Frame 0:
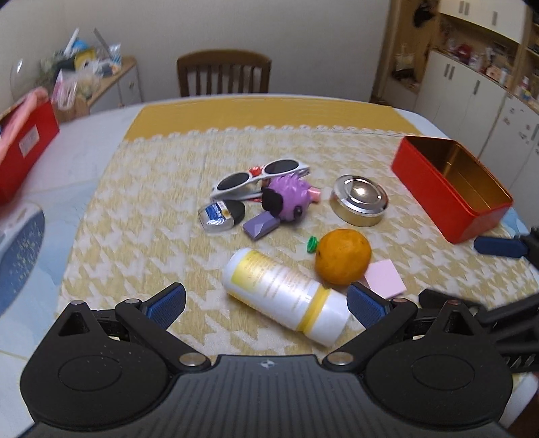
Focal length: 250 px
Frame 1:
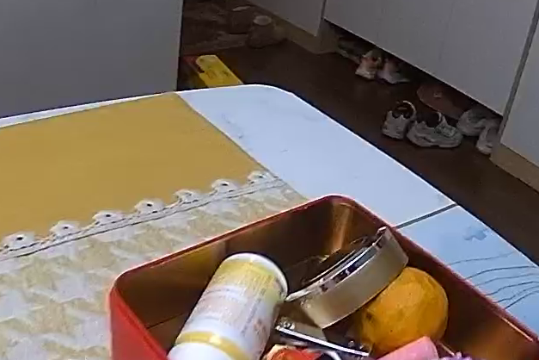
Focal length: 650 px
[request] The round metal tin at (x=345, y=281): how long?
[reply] Roughly 6.8 cm.
